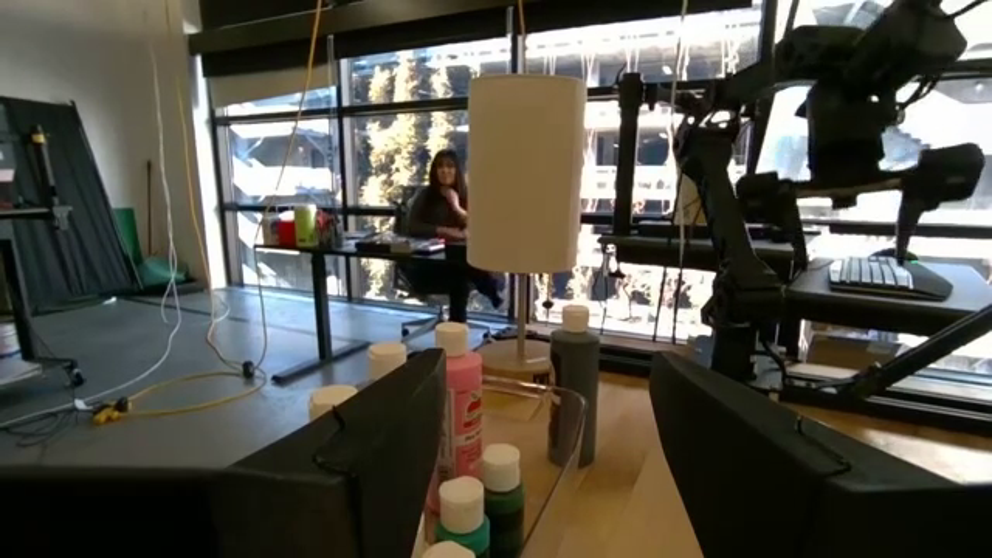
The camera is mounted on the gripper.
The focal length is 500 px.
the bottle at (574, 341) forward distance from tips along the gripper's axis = 34.0 centimetres
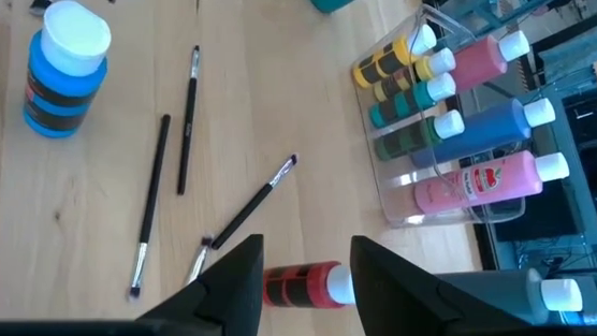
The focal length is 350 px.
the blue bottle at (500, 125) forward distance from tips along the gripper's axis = 31.5 centimetres
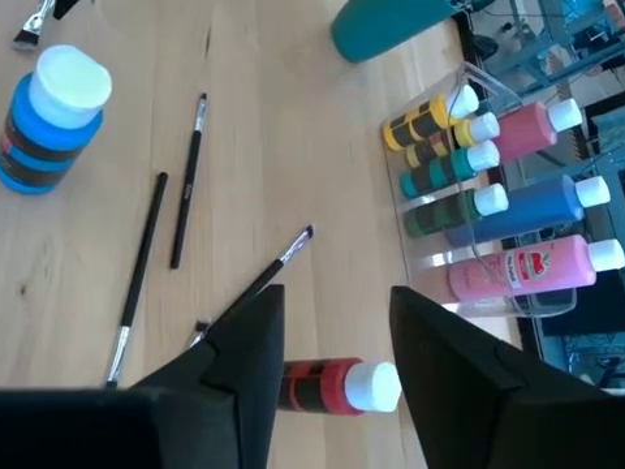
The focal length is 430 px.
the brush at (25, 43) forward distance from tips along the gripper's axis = 17.5 centimetres
